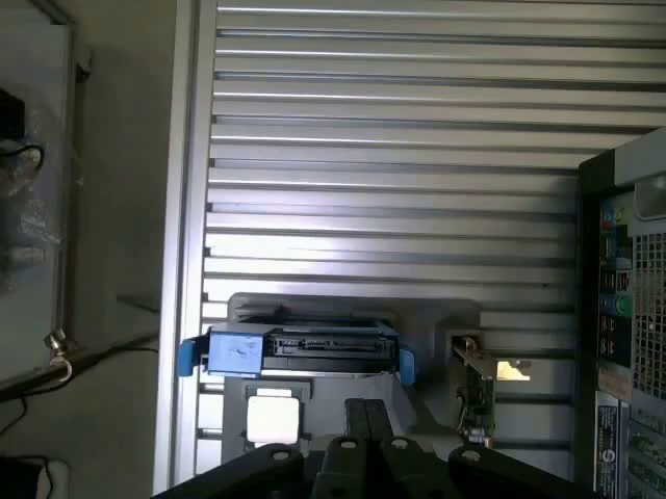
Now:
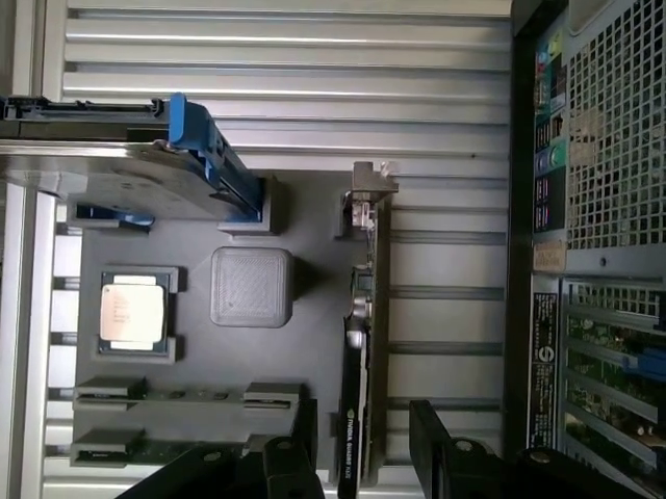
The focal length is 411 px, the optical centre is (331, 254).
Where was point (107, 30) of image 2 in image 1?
[241, 175]
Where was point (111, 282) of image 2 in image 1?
[255, 394]
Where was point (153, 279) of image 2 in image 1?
[289, 391]
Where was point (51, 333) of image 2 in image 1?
[196, 427]
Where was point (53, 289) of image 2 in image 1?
[199, 393]
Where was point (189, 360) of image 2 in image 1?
hidden
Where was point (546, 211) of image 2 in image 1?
[611, 344]
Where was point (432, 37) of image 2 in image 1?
[512, 186]
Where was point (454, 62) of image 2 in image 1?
[530, 208]
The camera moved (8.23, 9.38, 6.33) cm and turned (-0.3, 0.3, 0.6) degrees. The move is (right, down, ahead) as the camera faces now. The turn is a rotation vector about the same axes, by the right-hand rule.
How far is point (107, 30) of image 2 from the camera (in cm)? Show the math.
Match in image 1: (241, 175)
Lens distortion: small
With the camera's turn undone = (241, 175) rotated by (0.3, -0.3, -0.6) degrees = (238, 174)
Disparity in y = 174 - 30 = 144 px
Pixels from centre = 174 - 254 = -80 px
Depth = (focal length × move down - pixels from centre × move ahead) / disparity = (411 × 9.38 - (-80) × 6.33) / 144 = (3855.18 - (-506.4)) / 144 = 4361.58 / 144 = 30.3 cm
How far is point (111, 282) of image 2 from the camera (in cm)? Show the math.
Match in image 1: (255, 394)
Lens distortion: small
With the camera's turn undone = (255, 394) rotated by (0.3, -0.3, -0.6) degrees = (254, 393)
Disparity in x = 254 - 111 = 143 px
Pixels from centre = 254 - 331 = -77 px
Depth = (focal length × move right - pixels from centre × move ahead) / disparity = (411 × 8.23 - (-77) × 6.33) / 143 = (3382.53 - (-487.41)) / 143 = 3869.94 / 143 = 27.1 cm
